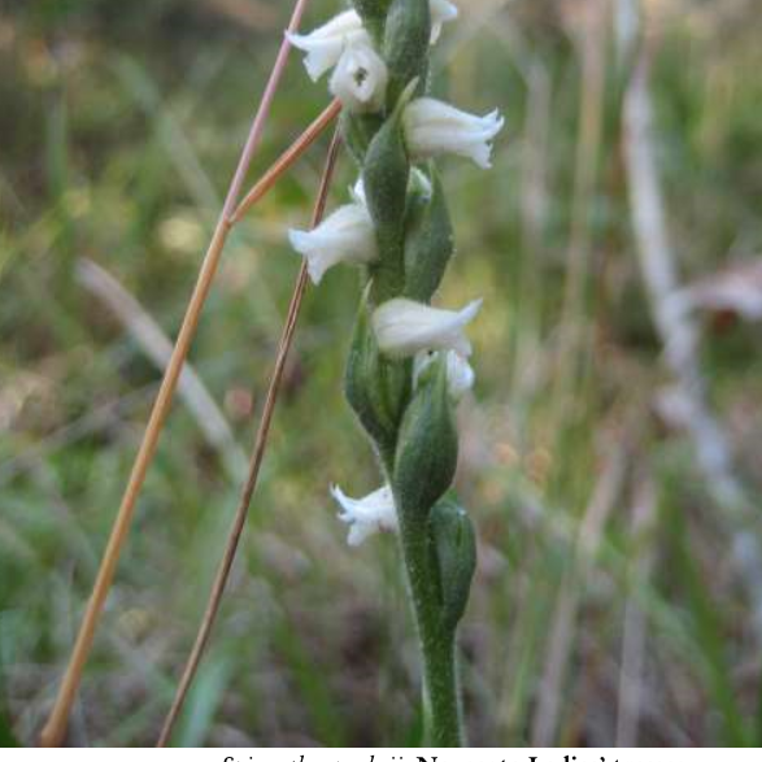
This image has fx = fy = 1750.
the green stem at (432, 636) how wide
Give it in mm.
Answer: 2 mm.
Now determine: the spiral flower arrangement or the dry grass stem at (177, 369), which is farther from the camera?
Answer: The dry grass stem.
